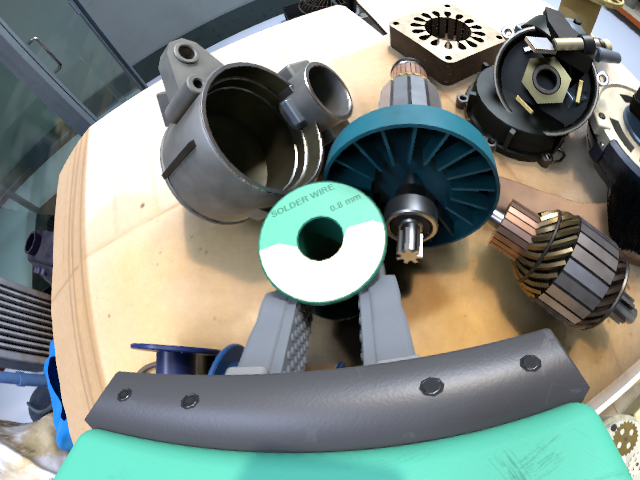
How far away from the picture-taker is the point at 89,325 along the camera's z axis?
18.8 cm

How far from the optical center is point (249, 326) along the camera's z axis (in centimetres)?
16.7

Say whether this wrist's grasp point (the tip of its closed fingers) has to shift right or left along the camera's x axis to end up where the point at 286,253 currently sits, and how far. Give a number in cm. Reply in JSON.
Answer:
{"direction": "left", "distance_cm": 2.0}

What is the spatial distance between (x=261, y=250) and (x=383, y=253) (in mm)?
45

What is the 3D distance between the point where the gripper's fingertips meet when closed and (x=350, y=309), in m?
0.021

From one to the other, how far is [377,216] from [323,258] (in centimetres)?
5.0

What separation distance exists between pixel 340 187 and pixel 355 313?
0.063 metres

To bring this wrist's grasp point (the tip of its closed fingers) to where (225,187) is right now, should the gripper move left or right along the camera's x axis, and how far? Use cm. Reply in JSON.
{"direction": "left", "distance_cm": 4.7}

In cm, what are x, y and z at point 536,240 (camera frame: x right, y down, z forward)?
(9.4, 0.0, 11.7)

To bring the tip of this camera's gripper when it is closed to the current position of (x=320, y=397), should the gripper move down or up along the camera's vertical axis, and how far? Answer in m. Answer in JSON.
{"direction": "down", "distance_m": 0.016}

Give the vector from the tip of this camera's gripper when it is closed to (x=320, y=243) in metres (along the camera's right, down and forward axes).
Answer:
(-0.007, -0.012, -0.008)

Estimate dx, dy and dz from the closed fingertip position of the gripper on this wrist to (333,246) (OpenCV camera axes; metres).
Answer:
(-0.001, -0.011, -0.001)

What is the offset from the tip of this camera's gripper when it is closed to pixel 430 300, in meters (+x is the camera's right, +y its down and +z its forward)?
(0.048, 0.016, 0.002)

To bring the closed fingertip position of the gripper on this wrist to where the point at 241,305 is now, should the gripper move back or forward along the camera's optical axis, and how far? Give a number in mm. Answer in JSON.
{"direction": "forward", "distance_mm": 20}

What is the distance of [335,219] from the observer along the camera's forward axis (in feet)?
0.391

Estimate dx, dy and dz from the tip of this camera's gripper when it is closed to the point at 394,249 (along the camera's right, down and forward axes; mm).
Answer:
(32, -9, 15)

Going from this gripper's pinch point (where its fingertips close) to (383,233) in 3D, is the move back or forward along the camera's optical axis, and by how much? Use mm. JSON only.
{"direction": "back", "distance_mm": 38}

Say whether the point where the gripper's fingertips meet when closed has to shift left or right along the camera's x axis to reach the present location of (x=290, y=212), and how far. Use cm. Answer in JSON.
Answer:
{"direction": "left", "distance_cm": 1.9}

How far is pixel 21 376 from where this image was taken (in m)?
0.627

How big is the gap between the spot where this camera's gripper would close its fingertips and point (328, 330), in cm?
3.3
